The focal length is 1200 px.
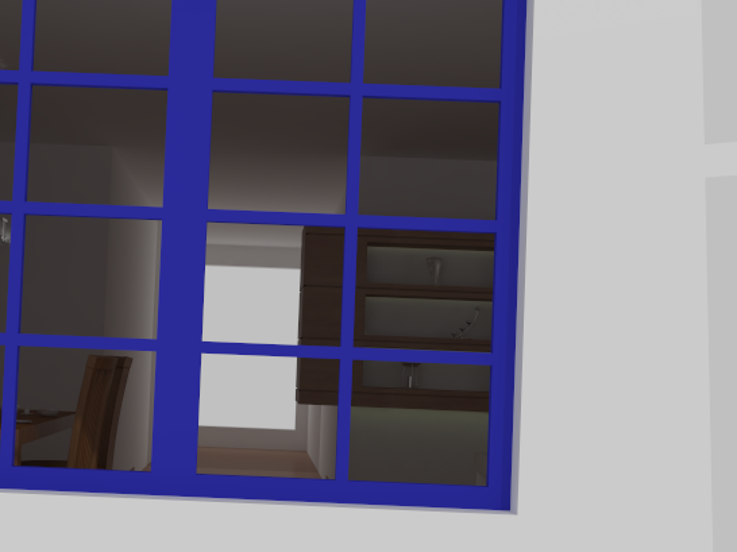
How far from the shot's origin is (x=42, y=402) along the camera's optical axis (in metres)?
7.93

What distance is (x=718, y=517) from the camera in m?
3.00

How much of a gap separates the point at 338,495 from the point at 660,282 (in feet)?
3.13

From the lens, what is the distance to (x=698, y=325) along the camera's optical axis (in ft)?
9.95

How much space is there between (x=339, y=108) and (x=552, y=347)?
3.98 meters

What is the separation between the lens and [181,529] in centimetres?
288

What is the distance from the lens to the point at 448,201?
829 centimetres

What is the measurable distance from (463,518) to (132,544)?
2.66ft

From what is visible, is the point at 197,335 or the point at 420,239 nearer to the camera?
the point at 197,335

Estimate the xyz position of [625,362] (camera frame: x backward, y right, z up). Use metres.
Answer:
(-3.01, 0.62, -0.21)

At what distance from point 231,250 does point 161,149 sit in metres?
6.64

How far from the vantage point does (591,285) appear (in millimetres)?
3015

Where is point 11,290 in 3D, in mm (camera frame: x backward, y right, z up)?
(-2963, -904, -37)

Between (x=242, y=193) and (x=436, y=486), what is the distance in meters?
7.41

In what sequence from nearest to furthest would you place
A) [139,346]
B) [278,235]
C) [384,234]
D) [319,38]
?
[139,346], [319,38], [384,234], [278,235]

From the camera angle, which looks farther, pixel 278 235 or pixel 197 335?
pixel 278 235

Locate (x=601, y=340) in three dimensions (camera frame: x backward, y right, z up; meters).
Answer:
(-3.01, 0.57, -0.16)

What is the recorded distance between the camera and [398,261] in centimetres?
816

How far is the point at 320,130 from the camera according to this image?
739 centimetres

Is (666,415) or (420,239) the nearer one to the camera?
(666,415)

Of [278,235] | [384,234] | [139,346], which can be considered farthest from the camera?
[278,235]

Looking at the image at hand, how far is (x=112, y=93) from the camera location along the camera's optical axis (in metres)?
6.49

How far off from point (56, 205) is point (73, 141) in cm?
514
